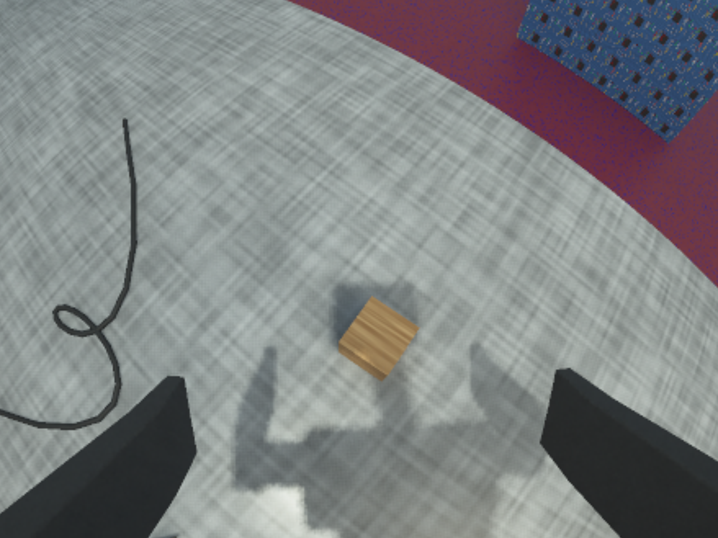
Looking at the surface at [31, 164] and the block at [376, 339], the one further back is the surface at [31, 164].
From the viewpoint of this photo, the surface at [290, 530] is 7.3 inches away.
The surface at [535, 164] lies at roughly 10.9 inches from the camera.
